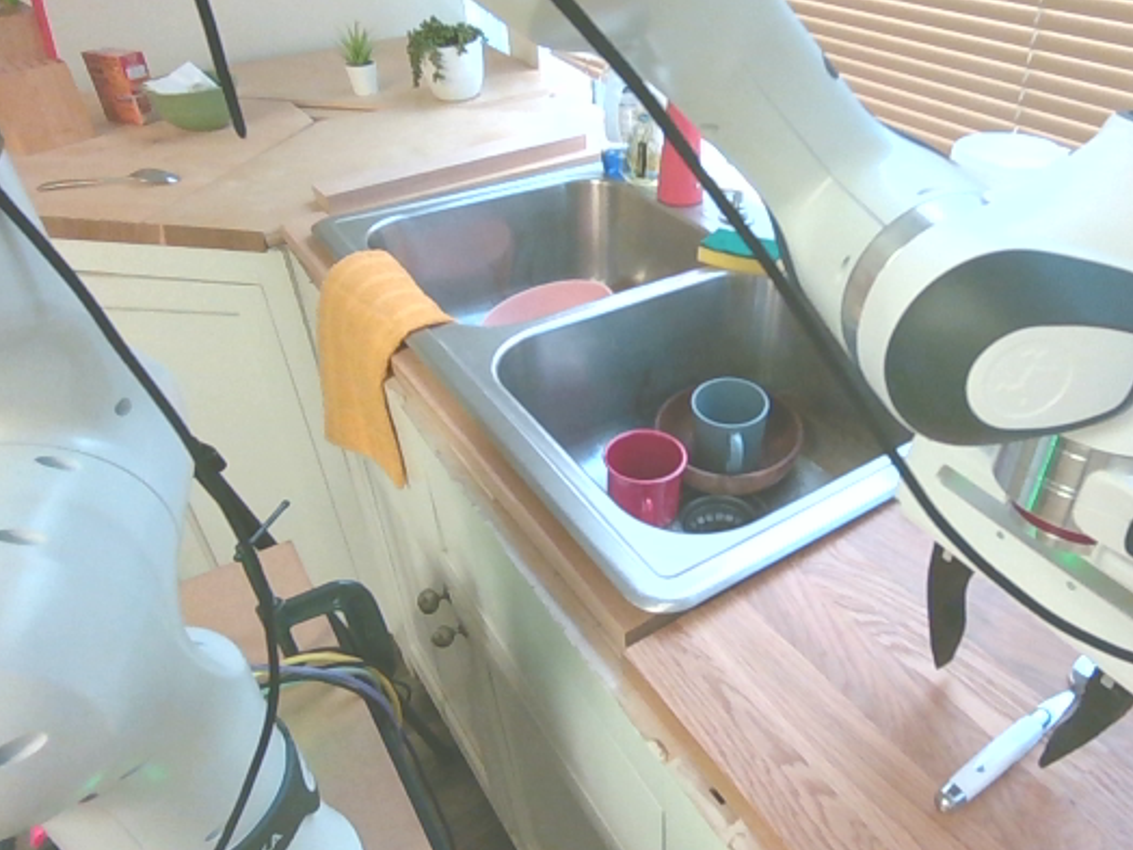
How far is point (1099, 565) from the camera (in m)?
0.41
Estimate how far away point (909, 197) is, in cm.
35.5
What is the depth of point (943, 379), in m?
0.32
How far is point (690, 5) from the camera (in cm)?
27.6
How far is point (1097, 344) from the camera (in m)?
0.31
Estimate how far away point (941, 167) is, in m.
0.38
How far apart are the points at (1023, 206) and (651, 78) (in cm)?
15.2
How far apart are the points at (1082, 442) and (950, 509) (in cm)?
12.1
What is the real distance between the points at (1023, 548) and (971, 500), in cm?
3.8
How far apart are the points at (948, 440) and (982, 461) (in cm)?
12.9
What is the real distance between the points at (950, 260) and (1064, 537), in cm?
17.6
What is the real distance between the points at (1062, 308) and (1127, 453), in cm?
10.2
